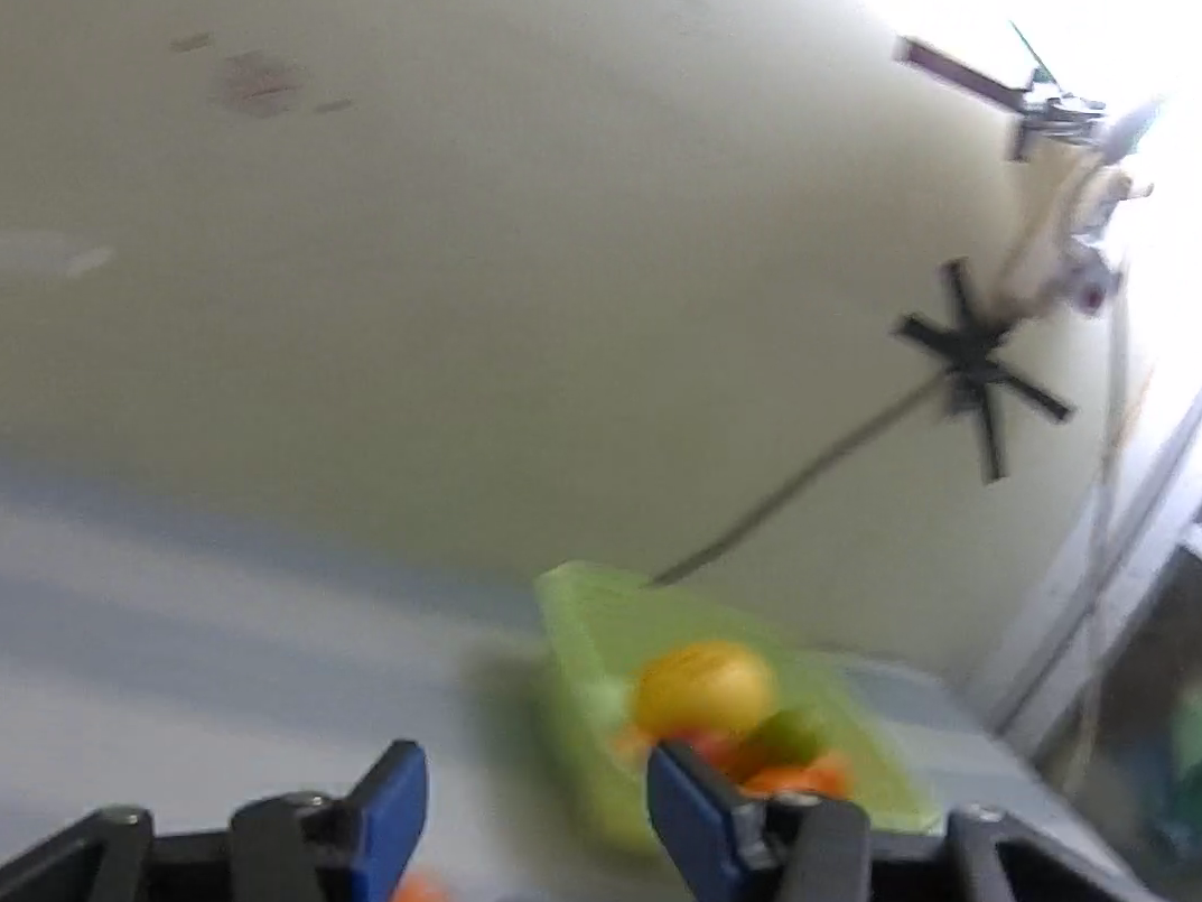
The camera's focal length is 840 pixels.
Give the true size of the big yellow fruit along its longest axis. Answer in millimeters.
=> At full length, the big yellow fruit measures close to 62 millimetres.
